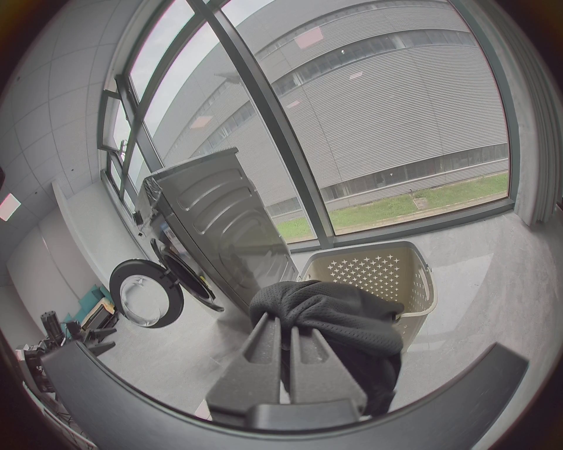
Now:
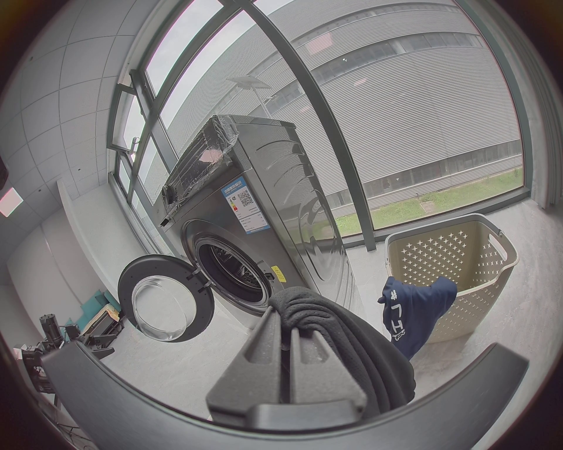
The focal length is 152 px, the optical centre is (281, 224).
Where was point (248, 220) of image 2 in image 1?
[177, 246]
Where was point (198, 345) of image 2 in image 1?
[177, 333]
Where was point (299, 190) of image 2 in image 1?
[224, 216]
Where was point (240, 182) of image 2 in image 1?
[166, 224]
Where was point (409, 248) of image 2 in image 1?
[335, 265]
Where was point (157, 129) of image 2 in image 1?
[141, 134]
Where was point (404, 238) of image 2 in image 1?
[328, 256]
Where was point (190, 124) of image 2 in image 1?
[170, 132]
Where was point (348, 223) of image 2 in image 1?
[310, 228]
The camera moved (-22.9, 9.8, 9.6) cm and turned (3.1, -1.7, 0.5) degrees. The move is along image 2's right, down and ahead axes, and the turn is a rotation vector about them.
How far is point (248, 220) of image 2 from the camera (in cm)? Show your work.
Match in image 1: (177, 246)
Lens distortion: too large to triangulate
Depth by eye ≈ 30.7 cm
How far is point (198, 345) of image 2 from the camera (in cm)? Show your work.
Match in image 1: (177, 333)
Lens distortion: too large to triangulate
Depth by eye ≈ 79.8 cm
